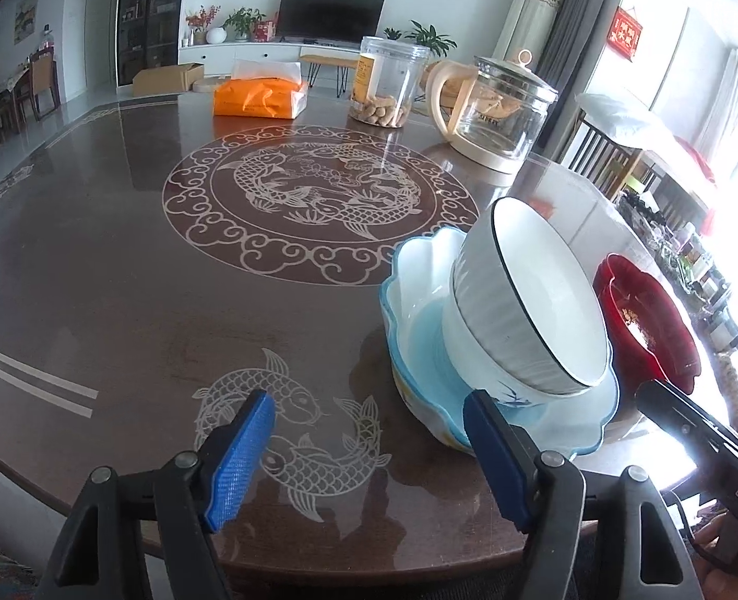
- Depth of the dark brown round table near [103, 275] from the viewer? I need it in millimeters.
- 195 millimetres
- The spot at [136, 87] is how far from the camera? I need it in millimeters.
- 1774 millimetres
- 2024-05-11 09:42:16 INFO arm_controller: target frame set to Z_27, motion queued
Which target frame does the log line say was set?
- The target frame was set to Z_27.
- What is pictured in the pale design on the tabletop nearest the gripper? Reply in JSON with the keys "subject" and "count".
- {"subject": "fish", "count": 2}
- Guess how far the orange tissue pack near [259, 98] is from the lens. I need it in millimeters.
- 411 millimetres
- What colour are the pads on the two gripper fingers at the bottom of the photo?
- Blue
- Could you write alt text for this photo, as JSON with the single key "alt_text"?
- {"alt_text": "A gripper reaches over a decorated round table holding stacked bowls, a glass teapot and a clear jar, with a living room behind."}
